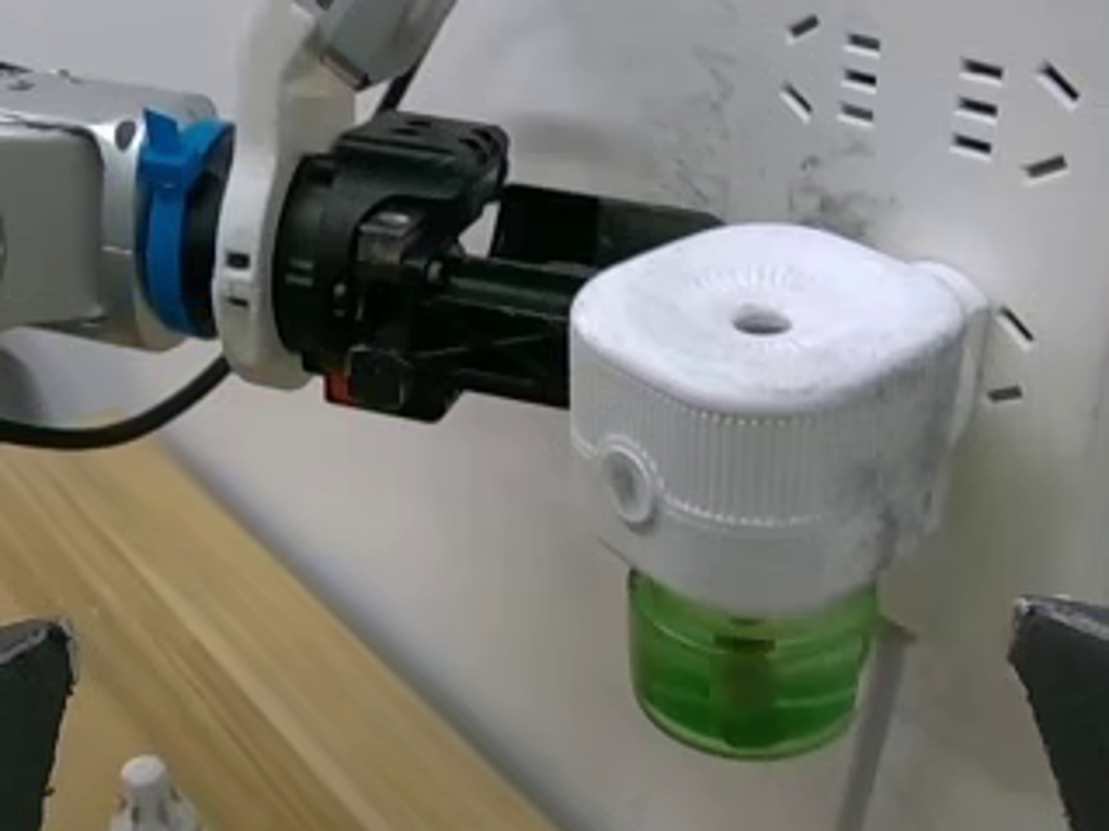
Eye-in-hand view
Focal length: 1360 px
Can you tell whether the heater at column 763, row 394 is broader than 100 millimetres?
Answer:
No
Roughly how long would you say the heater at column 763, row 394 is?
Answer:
9.4 centimetres
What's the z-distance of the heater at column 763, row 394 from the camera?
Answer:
19.6 centimetres
